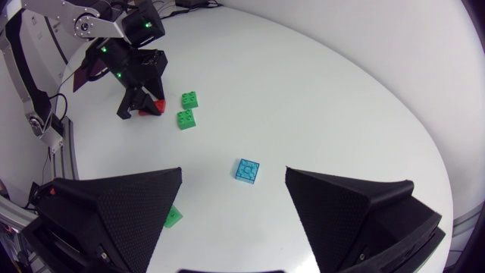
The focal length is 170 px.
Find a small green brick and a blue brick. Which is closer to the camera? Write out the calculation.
Small green brick: pixel (189, 98), depth ≈ 35.5 cm
Blue brick: pixel (248, 167), depth ≈ 26.8 cm
Comparison: 26.8 < 35.5
Closer to the camera: blue brick
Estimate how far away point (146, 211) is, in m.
0.06
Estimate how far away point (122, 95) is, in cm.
39.9
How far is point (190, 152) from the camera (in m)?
0.30
